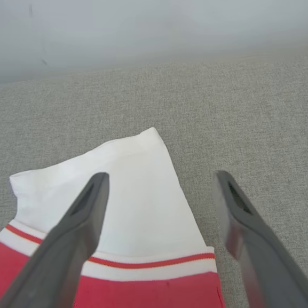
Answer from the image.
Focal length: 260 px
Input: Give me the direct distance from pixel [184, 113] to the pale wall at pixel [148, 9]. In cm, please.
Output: I get 20.2 centimetres.
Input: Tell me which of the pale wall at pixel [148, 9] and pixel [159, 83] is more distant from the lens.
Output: It would be the pale wall at pixel [148, 9].
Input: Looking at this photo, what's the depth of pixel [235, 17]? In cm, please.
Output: 37.7 centimetres.
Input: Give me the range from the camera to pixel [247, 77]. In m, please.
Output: 0.265 metres or so.
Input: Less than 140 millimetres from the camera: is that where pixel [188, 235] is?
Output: no
